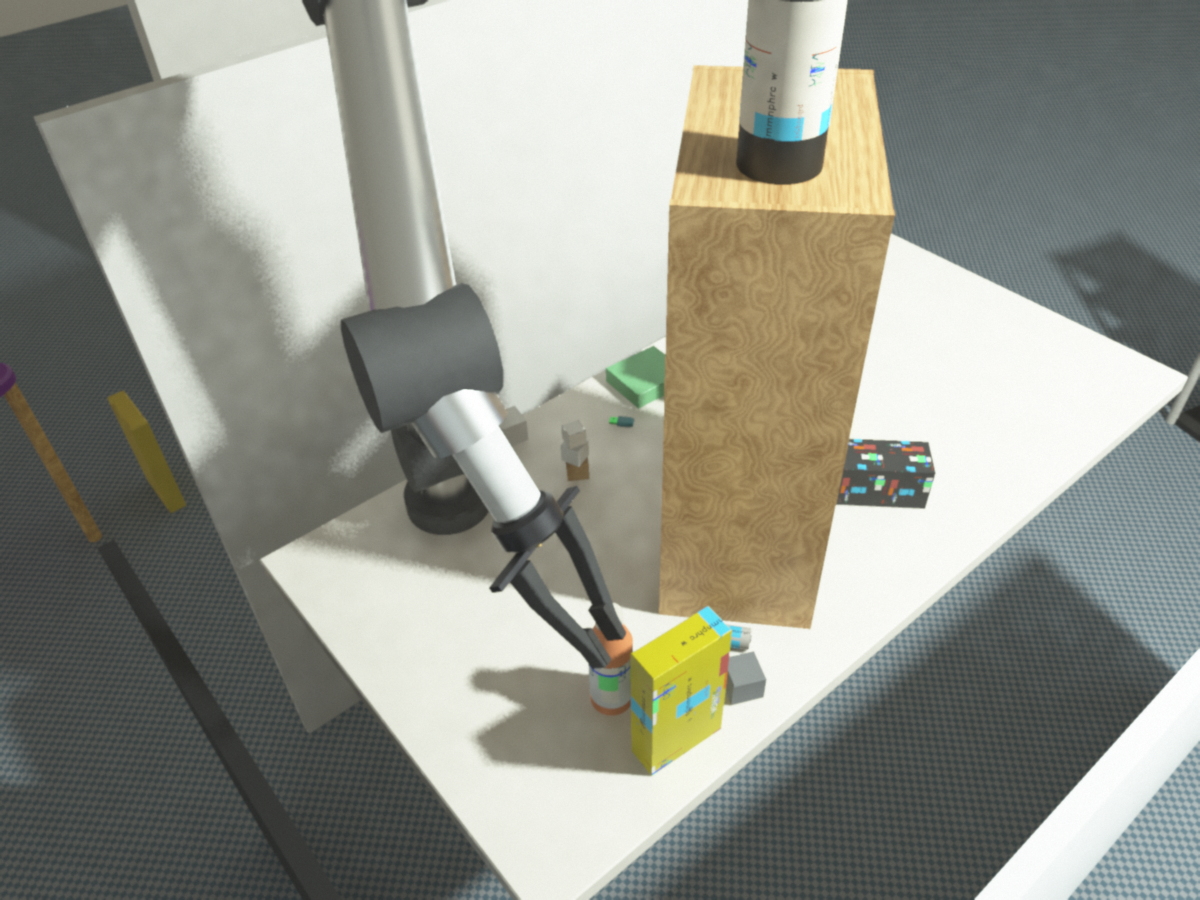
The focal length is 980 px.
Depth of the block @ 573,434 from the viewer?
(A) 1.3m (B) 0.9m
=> A
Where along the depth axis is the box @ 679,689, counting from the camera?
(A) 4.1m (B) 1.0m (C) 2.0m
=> B
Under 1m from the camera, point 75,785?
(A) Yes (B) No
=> B
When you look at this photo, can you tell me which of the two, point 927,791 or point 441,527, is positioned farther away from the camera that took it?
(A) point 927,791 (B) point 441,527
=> A
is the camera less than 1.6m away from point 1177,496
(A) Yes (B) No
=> B
